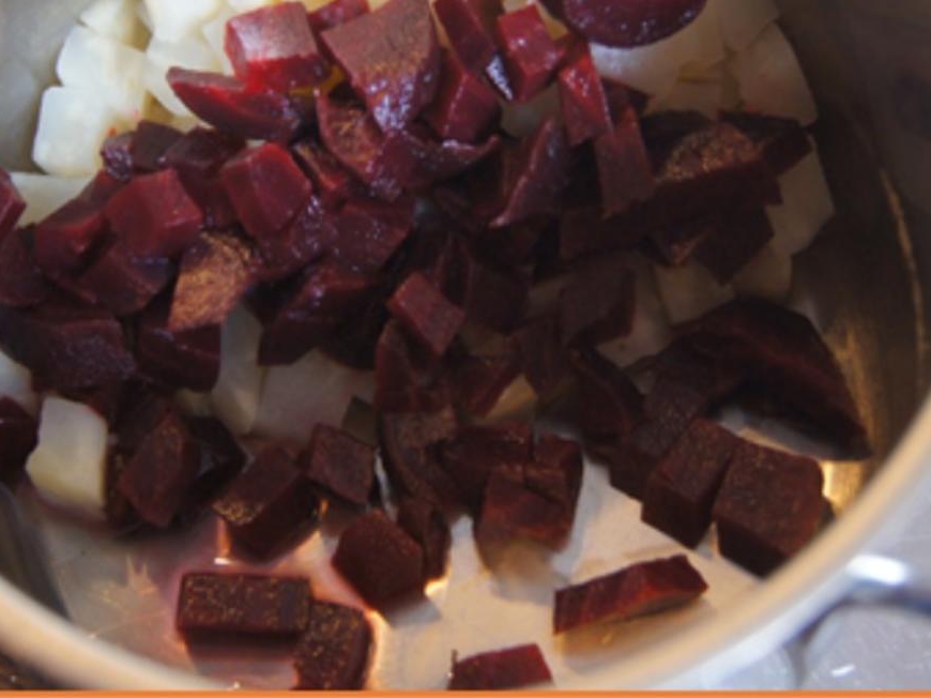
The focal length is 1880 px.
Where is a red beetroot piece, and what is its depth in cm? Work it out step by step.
Location: (628, 593)
Opposite edges: (553, 613), (701, 575)
Size in the image = sqrt((701 - 553)^2 + (613 - 575)^2) = 153 px
True size: about 2.3 cm
Distance from the camera = focal length * true size / size in the image = 1880 * 2.3 / 153 = 28.3 cm
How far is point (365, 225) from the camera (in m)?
0.292
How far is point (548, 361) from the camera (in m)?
0.296
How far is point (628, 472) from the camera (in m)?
0.296
